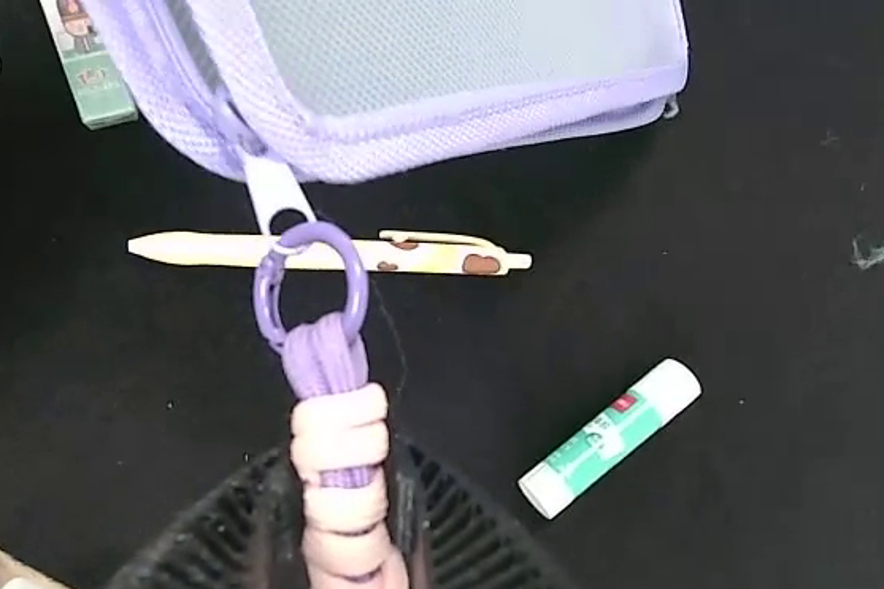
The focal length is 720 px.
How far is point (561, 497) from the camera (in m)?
0.290
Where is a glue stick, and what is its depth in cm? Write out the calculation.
Pixel: (611, 435)
Edges: (530, 503), (689, 372)
Apparent size = √((689 − 530)² + (503 − 372)²) = 206 px
True size ≈ 9.0 cm
Depth = focal length × true size ÷ apparent size = 720 × 9.0 ÷ 206 = 31.5 cm
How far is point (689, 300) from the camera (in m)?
0.313
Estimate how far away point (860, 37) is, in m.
0.320
